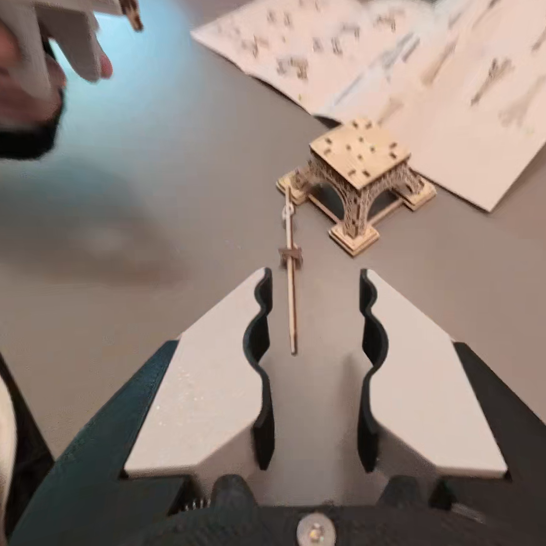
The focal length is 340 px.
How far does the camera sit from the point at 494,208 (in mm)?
224

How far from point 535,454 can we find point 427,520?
0.03 meters

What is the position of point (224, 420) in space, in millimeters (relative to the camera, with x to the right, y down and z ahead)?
(-10, 31, 70)

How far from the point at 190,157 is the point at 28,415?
22.6 cm

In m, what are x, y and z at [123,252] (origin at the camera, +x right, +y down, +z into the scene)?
(-0.098, -0.012, 0.246)

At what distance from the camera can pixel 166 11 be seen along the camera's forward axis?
0.41 m

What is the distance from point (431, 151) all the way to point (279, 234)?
0.431ft

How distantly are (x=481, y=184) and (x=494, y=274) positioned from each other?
0.07 meters

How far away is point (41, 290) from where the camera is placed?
9.40 inches

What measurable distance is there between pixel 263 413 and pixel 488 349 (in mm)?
166

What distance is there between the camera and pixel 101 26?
405mm

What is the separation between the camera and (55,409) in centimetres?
19.6

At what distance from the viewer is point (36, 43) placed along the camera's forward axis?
0.546ft

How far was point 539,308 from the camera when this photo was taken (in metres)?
0.18

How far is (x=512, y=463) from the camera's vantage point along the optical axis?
0.06 meters

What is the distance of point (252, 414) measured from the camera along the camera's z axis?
2.78 inches

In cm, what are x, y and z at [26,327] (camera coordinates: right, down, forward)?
(-14.8, 3.5, 22.6)

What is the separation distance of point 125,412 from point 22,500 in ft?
0.73
